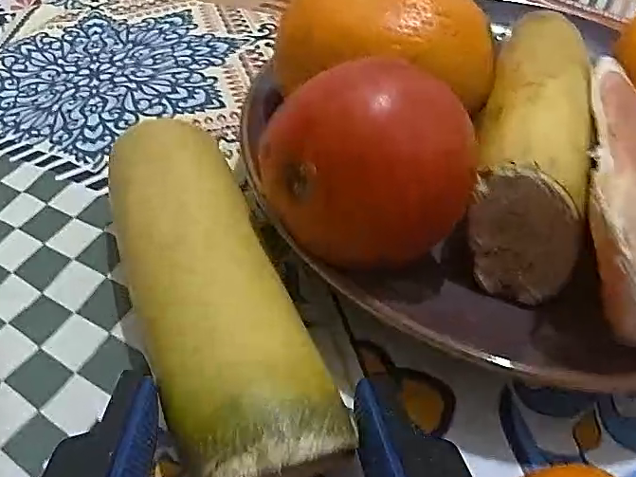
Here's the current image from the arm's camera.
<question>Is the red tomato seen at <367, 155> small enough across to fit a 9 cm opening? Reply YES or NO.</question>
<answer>YES</answer>
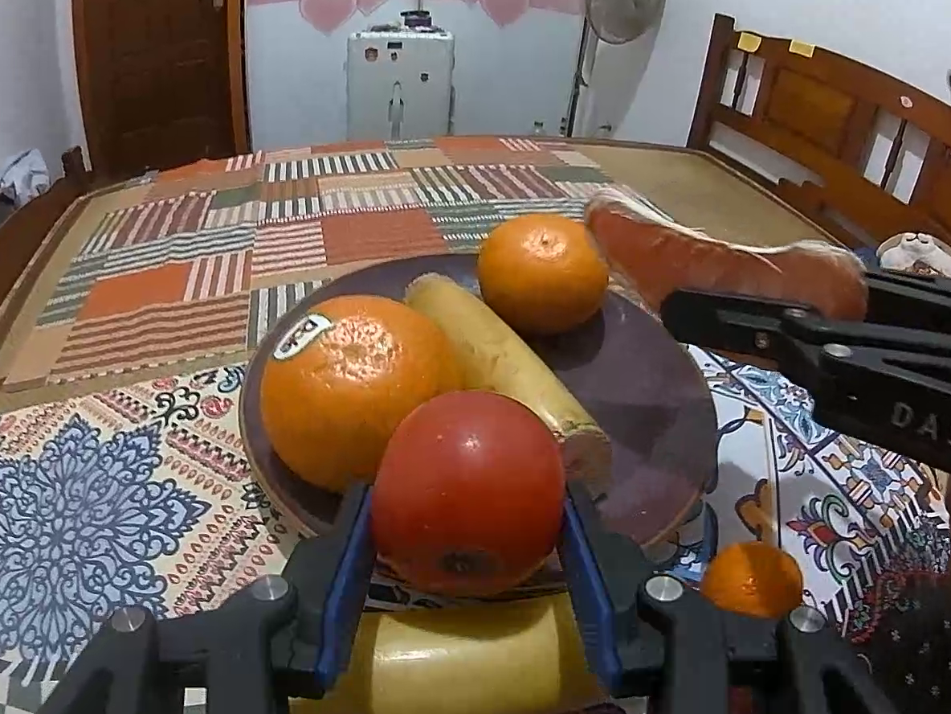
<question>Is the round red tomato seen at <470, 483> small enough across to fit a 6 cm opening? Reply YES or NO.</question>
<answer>YES</answer>
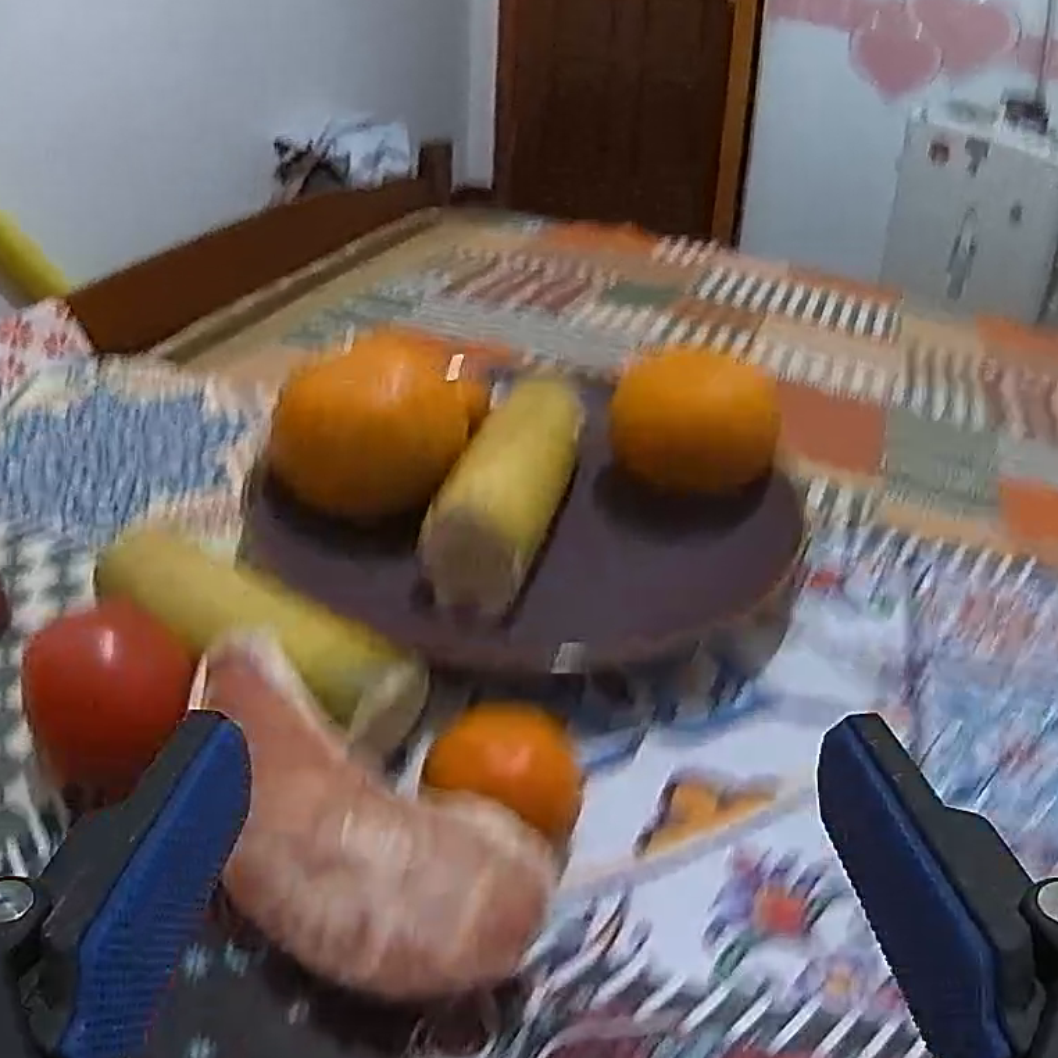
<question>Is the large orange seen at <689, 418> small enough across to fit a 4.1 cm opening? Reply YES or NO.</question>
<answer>NO</answer>
